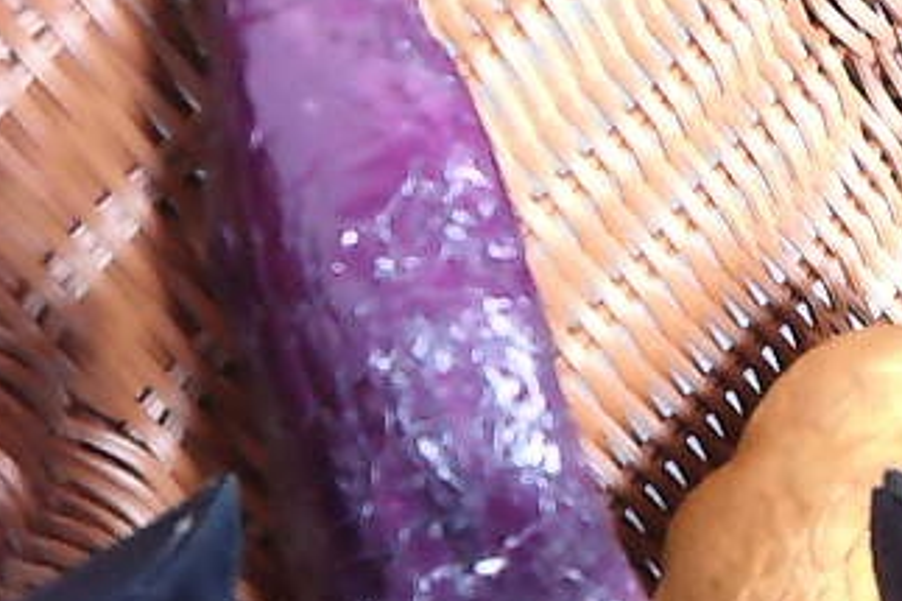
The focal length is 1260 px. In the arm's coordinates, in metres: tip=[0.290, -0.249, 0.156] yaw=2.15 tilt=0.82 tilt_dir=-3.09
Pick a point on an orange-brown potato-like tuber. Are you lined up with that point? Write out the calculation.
Orange-brown potato-like tuber: at (788, 563)
Where the gripper would land if lowered vertically: (556, 518)
Gap right in the picture: about 0.030 m
Gap up in the picture: about -0.003 m
Picture right, in the arm's axes = (cos(yaw), sin(yaw)) = (cos(2.15), sin(2.15)) = (-0.547, 0.837)
Picture up, in the arm's axes = (-sin(yaw), cos(yaw)) = (-0.837, -0.547)
Move = gap right * picture right + gap up * picture up = 0.030 * (-0.547, 0.837) + (-0.003) * (-0.837, -0.547) = (-0.014, 0.027) m
Goal = tip + move = (0.290, -0.249) + (-0.014, 0.027) = (0.276, -0.222) m
Length of the move = sqrt((-0.014)^2 + 0.027^2) = 0.030 m
Lined up (within 0.02 m)? 0.030 >= 0.02, so no
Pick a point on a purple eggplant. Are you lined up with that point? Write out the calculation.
Purple eggplant: at (397, 401)
Where the gripper would land if lowered vertically: (556, 518)
Gap right in the picture: about -0.023 m
Gap up in the picture: about 0.008 m
Picture right, in the arm's axes = (cos(yaw), sin(yaw)) = (cos(2.15), sin(2.15)) = (-0.547, 0.837)
Picture up, in the arm's axes = (-sin(yaw), cos(yaw)) = (-0.837, -0.547)
Move = gap right * picture right + gap up * picture up = -0.023 * (-0.547, 0.837) + 0.008 * (-0.837, -0.547) = (0.006, -0.024) m
Goal = tip + move = (0.290, -0.249) + (0.006, -0.024) = (0.296, -0.273) m
Length of the move = sqrt(0.006^2 + (-0.024)^2) = 0.025 m
Lined up (within 0.02 m)? 0.025 >= 0.02, so no
